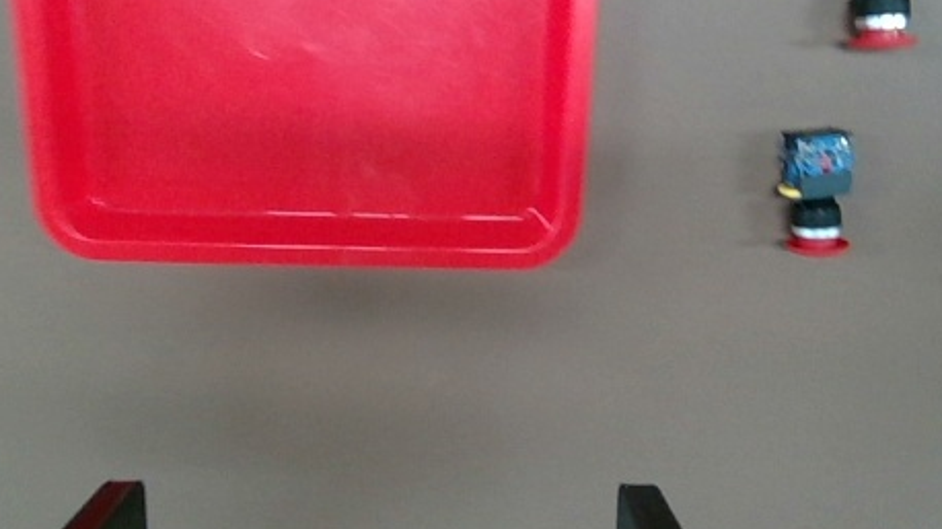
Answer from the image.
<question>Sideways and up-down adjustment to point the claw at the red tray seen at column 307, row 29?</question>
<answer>Left: 6.7 centimetres, then up: 13.7 centimetres</answer>
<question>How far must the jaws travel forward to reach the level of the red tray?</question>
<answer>33.0 centimetres</answer>
